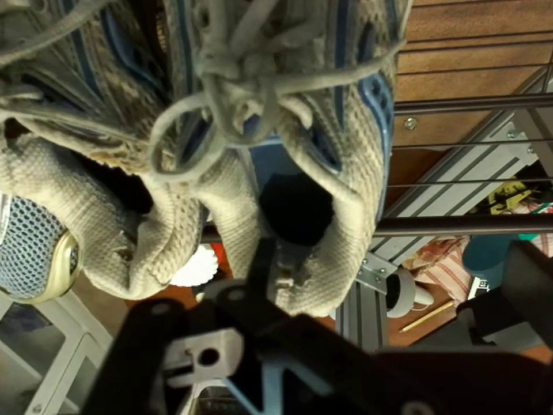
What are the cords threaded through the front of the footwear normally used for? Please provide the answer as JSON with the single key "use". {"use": "fastening and tightening shoes"}
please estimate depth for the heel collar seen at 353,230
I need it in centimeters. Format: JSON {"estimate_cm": 19.2}
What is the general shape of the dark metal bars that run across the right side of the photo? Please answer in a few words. Long, straight and thin
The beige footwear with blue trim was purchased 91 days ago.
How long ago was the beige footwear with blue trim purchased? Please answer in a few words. 91 days ago
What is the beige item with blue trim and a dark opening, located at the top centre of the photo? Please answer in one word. Shoe
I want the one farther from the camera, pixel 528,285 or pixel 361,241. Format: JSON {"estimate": "pixel 361,241"}
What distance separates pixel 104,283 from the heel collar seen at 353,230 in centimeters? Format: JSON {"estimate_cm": 12.2}
